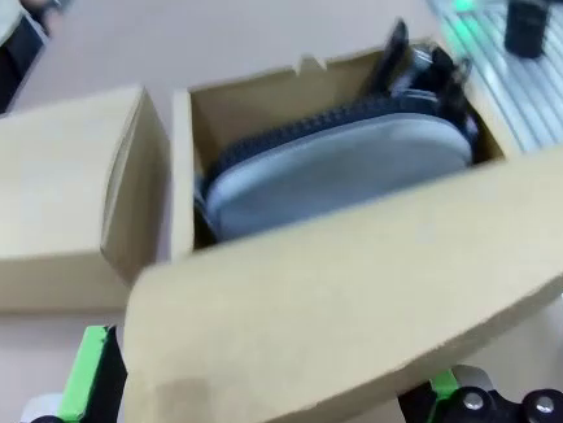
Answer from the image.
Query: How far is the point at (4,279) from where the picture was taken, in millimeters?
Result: 324 millimeters.
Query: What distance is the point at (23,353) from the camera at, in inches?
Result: 13.6 inches.
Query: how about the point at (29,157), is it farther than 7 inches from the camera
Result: Yes.
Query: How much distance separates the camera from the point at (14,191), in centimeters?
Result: 33.7 centimeters.
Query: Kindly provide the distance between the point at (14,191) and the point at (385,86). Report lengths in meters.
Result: 0.321 meters.
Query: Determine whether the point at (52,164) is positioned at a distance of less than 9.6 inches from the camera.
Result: No.
